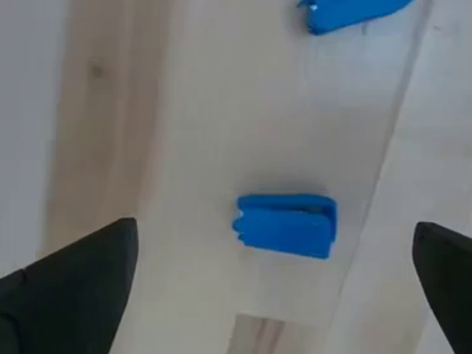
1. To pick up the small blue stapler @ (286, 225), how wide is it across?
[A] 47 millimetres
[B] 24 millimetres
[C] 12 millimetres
[B]
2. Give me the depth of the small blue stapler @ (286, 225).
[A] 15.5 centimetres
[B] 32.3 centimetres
[A]
